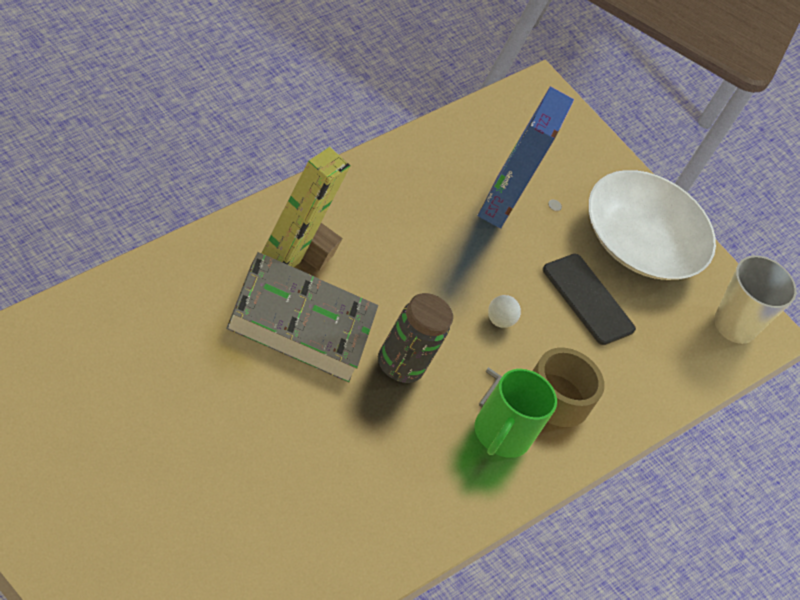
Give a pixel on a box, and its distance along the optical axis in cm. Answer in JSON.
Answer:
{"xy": [306, 207], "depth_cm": 361.0}

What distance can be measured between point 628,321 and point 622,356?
2.28 inches

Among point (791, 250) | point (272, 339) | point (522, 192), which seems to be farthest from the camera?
point (791, 250)

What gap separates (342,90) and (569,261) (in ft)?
4.35

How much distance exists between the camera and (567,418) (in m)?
3.70

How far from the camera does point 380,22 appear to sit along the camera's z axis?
5.29 m

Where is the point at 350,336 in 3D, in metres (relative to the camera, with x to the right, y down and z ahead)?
(-0.063, 0.046, 3.642)

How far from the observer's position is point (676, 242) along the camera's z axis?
13.128 feet

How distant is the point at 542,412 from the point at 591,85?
1.83m

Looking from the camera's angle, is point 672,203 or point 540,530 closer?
point 672,203

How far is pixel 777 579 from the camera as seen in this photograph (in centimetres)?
478.7

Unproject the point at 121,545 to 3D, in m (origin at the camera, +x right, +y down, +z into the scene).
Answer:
(-0.325, 0.287, 3.354)

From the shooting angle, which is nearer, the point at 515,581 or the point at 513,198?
the point at 513,198

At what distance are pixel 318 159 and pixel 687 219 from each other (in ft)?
2.20

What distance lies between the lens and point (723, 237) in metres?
5.26

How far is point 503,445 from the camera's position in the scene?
3633 mm

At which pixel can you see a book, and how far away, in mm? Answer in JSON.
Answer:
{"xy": [303, 317], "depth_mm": 3633}

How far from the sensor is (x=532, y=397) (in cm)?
366.6

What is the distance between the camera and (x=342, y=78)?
5161 millimetres
